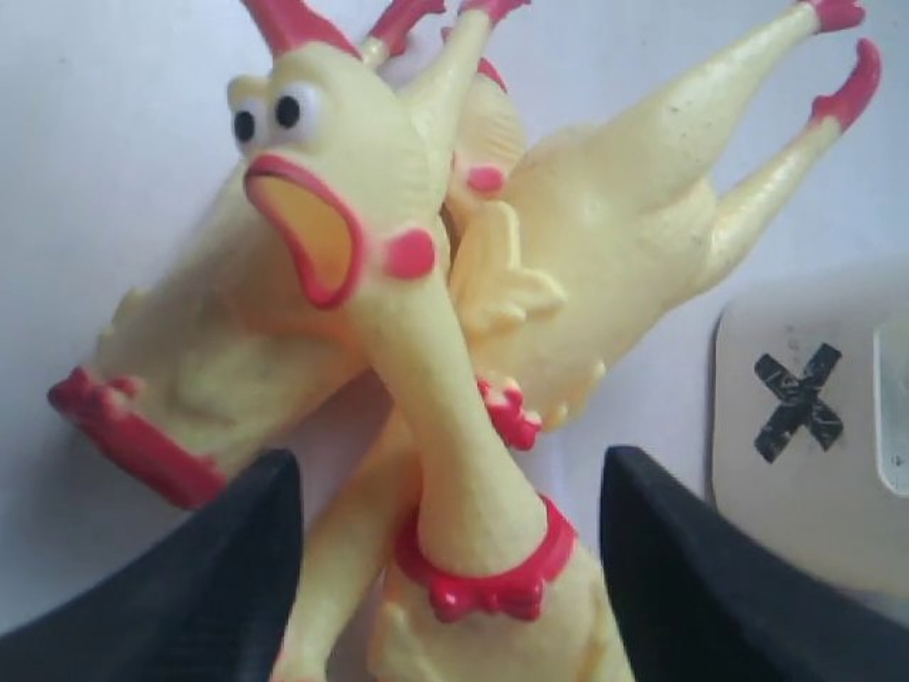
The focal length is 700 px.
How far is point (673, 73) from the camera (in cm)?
44.1
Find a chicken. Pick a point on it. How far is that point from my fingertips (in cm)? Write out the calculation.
Where the fingertips would meet: at (450, 496), depth ≈ 12.0 cm
Chicken: at (213, 361), depth ≈ 17.5 cm
Forward = object depth − fingertip depth = 17.5 − 12.0 = 5.5 cm
Right of the fingertips ≈ -5.9 cm
Down from the fingertips ≈ -1.9 cm
Distance = √(forward² + right² + down²) = √(5.5² + (-5.9)² + (-1.9)²) = 8.3 cm
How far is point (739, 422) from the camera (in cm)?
37.9
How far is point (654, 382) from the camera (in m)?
0.384
